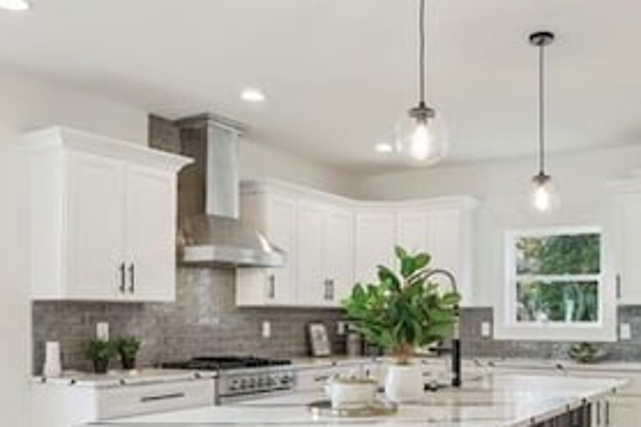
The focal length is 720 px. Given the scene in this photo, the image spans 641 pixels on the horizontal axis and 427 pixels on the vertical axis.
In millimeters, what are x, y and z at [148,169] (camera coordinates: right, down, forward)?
(-1090, -255, 4940)

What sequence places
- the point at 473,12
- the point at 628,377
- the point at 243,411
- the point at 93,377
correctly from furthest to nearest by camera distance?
1. the point at 628,377
2. the point at 93,377
3. the point at 473,12
4. the point at 243,411

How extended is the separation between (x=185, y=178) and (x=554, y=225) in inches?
123

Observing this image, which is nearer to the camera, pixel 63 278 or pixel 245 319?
pixel 63 278

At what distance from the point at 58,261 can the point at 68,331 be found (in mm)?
541

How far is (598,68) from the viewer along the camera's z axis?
162 inches

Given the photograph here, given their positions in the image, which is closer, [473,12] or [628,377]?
[473,12]

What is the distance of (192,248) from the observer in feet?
17.4

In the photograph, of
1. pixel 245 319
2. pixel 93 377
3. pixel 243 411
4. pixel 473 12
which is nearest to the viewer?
pixel 243 411

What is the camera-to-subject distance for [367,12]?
353cm

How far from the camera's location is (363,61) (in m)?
4.19

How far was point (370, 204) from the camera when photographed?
6.81 m

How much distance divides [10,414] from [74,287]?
2.72 ft

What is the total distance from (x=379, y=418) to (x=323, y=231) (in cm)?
396

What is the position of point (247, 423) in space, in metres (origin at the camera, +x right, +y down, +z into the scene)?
(-0.24, 0.71, 2.40)

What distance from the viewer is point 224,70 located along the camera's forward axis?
447cm

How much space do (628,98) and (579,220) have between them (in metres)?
1.67

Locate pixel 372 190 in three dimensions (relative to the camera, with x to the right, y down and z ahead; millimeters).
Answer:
(555, -211, 7489)

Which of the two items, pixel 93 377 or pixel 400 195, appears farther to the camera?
pixel 400 195

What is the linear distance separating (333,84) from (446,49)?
903 millimetres

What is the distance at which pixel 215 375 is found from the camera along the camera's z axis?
15.4ft

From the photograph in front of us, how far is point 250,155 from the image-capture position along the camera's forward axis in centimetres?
623

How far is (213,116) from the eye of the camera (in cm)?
545
